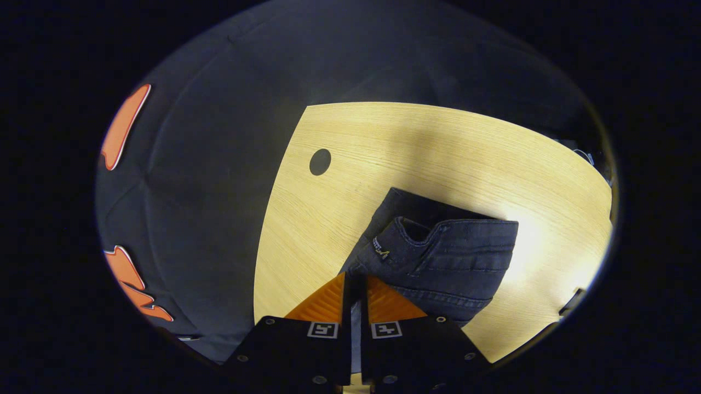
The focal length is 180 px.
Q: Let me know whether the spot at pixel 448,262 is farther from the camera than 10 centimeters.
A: Yes.
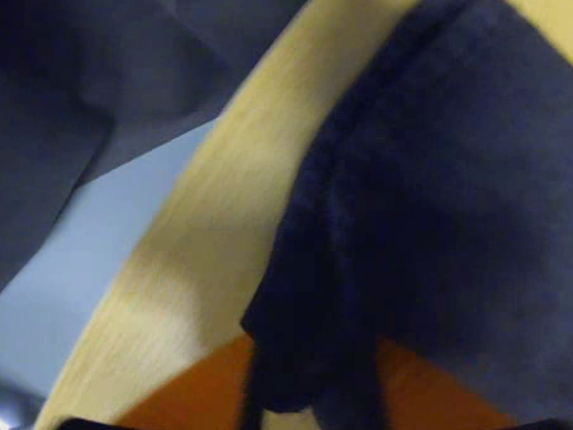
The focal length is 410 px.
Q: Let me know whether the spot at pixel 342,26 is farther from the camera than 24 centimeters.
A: No.
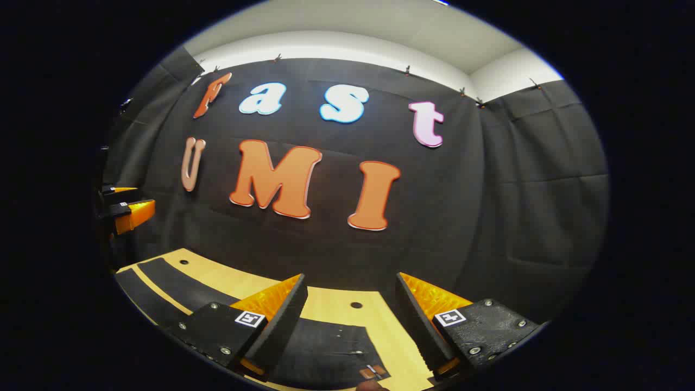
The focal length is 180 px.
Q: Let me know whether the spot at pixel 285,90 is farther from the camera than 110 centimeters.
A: No.
